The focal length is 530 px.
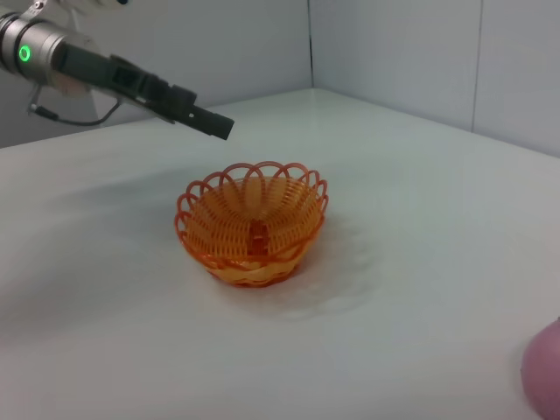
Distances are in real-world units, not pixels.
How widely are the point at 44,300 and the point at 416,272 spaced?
293 mm

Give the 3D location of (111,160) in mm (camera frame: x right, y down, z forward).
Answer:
(-241, -70, 738)

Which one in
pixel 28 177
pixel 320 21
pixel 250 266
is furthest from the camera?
pixel 320 21

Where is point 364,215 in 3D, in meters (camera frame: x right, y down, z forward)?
(0.076, 0.004, 0.510)

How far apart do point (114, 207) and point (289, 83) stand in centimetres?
56.8

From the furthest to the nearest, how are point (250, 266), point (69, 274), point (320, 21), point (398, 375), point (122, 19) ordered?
point (320, 21) → point (122, 19) → point (69, 274) → point (250, 266) → point (398, 375)

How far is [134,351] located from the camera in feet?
1.17

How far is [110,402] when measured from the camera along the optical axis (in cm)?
31.3

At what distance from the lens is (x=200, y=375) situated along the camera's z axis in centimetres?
32.7

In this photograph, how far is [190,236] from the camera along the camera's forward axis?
0.42 meters

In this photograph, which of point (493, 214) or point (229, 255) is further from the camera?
point (493, 214)

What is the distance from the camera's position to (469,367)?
31.3 cm

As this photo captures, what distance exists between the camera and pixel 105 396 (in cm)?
31.8

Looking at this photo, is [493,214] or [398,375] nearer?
[398,375]

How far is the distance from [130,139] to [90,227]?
0.32 m

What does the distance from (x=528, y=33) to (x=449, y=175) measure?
18.5 cm

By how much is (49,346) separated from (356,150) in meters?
0.44

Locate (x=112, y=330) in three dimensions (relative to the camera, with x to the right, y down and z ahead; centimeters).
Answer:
(-12.3, 8.4, 37.8)

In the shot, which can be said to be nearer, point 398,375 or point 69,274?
point 398,375

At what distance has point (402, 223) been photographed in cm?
48.7

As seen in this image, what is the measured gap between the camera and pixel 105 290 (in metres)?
0.43

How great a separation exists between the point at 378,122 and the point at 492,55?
7.48 inches

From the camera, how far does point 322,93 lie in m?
1.01
